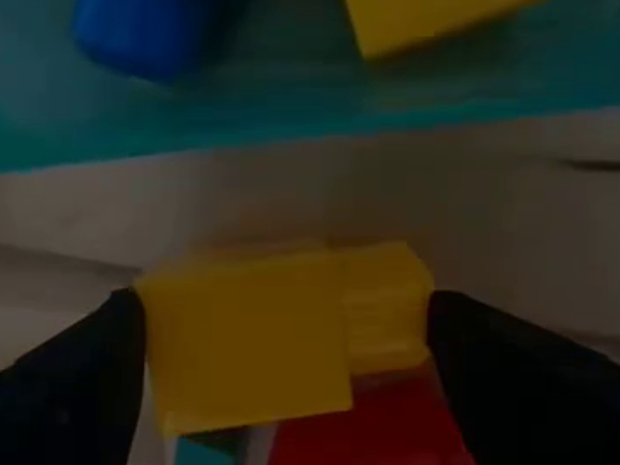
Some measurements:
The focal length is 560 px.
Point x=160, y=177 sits 135 millimeters from the camera.
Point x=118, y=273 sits 143 millimeters from the camera.
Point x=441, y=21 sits 87 millimeters from the camera.
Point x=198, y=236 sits 138 millimeters from the camera.
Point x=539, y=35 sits 116 millimeters from the camera.
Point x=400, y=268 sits 115 millimeters from the camera.
